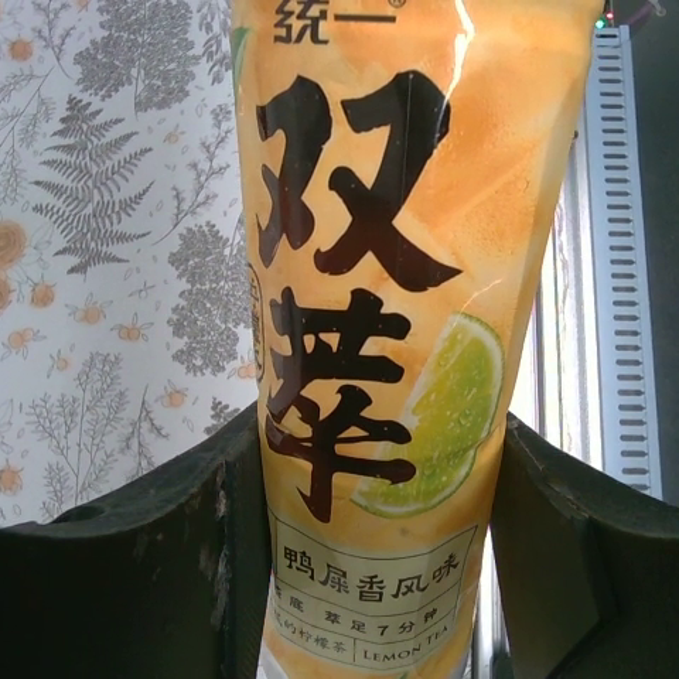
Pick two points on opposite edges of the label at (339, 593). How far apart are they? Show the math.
Physical size ≈ 4.1 cm
Endpoints: (274, 589), (460, 602)
Size in pixels = √((460 - 274)² + (602 - 589)²) = 186 px
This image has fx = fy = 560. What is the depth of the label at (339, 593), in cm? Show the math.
Depth = focal length · physical size / size in pixels = 560 · 4.1 / 186 = 12.3 cm
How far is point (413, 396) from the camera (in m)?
0.091
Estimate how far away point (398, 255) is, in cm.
8.0
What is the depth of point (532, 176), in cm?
8.0
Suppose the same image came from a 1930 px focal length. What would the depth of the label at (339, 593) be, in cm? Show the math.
Depth = focal length · physical size / size in pixels = 1930 · 4.1 / 186 = 42.5 cm
